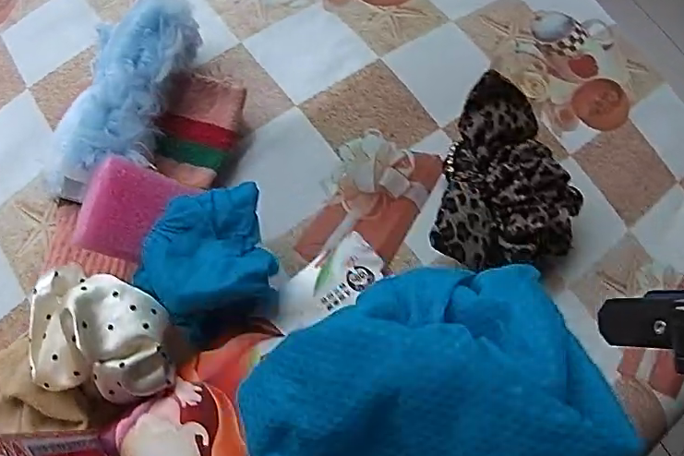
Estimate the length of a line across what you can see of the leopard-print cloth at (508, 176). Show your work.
True size ≈ 8.0 cm
Edge pixels: (447, 160), (580, 196)
Size in the image = sqrt((580 - 447)^2 + (196 - 160)^2) = 138 px
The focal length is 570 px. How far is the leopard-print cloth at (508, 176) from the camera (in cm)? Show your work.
Depth = focal length * true size / size in the image = 570 * 8.0 / 138 = 33.0 cm
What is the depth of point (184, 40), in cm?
28.8
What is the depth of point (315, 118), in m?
0.329
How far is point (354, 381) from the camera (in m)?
0.067
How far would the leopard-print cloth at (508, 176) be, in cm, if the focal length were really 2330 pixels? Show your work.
Depth = focal length * true size / size in the image = 2330 * 8.0 / 138 = 135.1 cm
